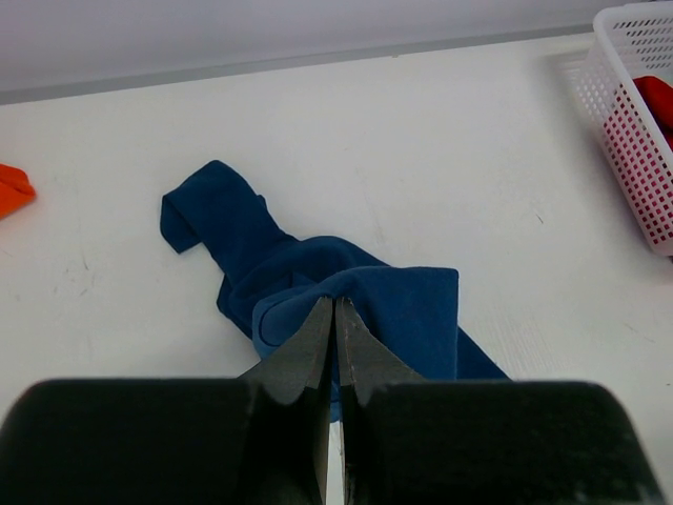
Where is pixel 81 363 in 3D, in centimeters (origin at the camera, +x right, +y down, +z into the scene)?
(-26.0, 10.6, 41.4)

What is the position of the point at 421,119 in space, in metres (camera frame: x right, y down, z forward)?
(0.113, -0.191, 0.563)

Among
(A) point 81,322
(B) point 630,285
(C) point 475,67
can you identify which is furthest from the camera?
(C) point 475,67

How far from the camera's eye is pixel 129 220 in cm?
46.8

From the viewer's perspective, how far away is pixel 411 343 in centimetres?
16.2

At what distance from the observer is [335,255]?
463 millimetres

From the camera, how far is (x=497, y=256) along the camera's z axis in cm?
50.8

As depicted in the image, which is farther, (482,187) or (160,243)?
(482,187)

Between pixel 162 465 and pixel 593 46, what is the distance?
675 millimetres

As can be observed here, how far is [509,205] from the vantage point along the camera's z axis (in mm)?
534

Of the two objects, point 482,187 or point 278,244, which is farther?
point 482,187

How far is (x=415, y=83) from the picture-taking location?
0.58 metres

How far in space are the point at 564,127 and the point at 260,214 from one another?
45.2 cm

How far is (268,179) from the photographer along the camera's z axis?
50.6 cm

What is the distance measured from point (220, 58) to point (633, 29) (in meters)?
0.59

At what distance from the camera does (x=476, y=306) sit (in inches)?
19.01

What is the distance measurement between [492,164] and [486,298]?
0.19 m

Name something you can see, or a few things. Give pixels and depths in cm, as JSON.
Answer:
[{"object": "blue shirt", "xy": [405, 305], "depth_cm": 16.3}]
